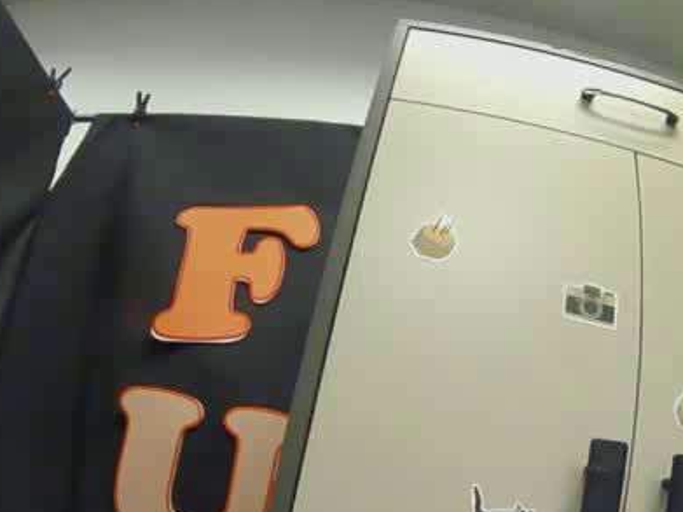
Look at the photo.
1. Would you say the spot at [620, 28] is behind the spot at [254, 170], depth-wise, from the camera's view?
yes
2. For my depth test, please say which of the spot at [79, 371] and the spot at [48, 500] is the farther object. Tell me briefly.
Looks like the spot at [79, 371].
3. How far away from the viewer does the spot at [262, 18] sit, in centimeters? A rough figure will do. Tell me briefly.
Approximately 192 centimeters.
4. Find the distance between the spot at [348, 401] and the camera. Measure in centimeters. A rough figure will do. Tell me briefly.
Estimated at 40 centimeters.
